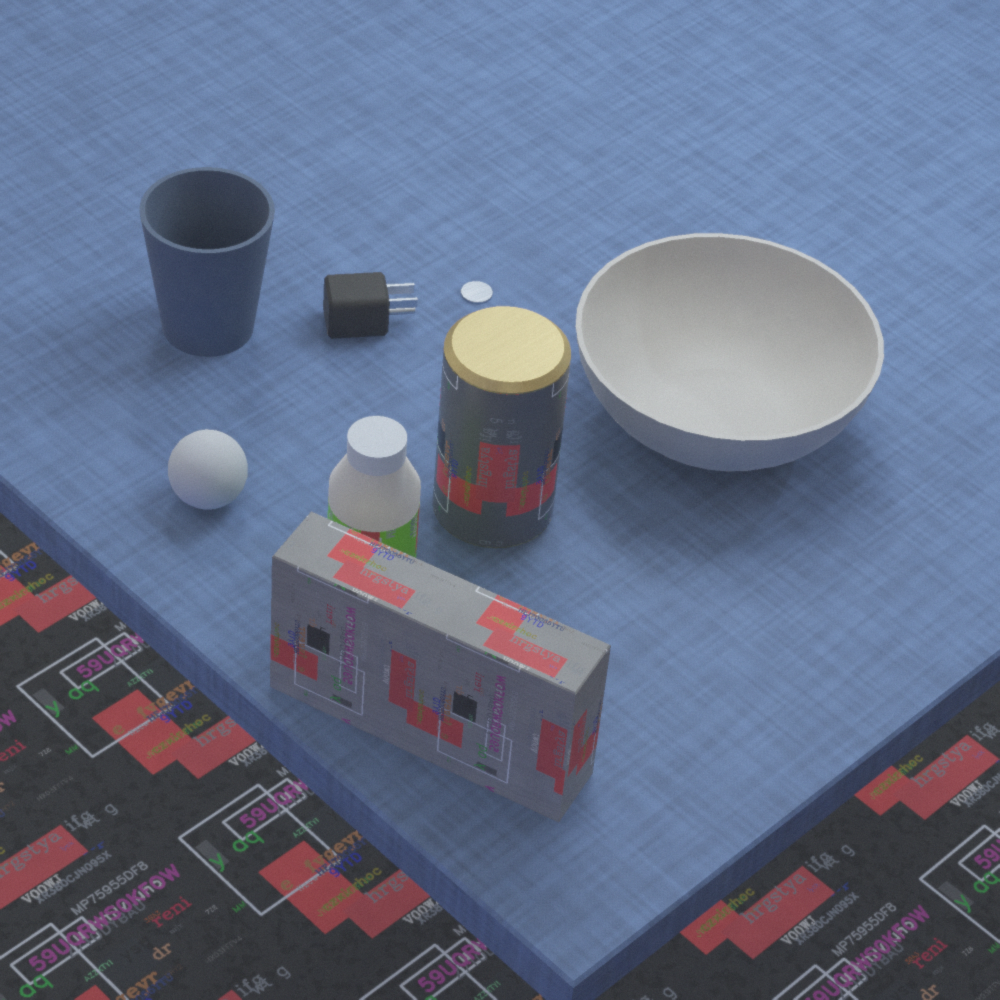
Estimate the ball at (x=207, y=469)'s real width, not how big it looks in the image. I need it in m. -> Around 0.04m across.
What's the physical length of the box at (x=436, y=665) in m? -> 0.18m.
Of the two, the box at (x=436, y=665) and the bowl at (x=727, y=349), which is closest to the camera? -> That's the box.
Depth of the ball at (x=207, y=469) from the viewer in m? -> About 1.49m from the camera.
